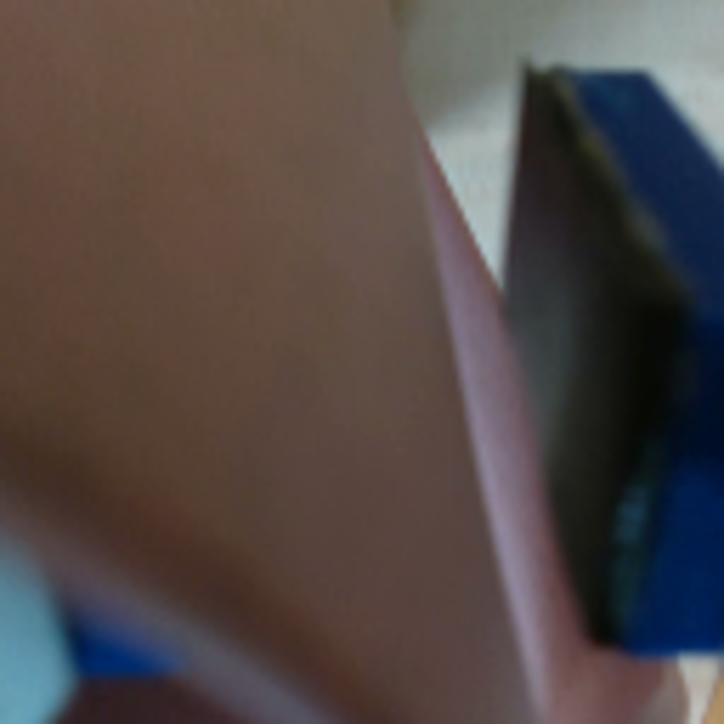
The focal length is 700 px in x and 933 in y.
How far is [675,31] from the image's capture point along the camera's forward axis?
0.395ft

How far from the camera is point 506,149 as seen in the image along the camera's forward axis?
12.5 cm

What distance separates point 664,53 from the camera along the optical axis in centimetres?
12.2
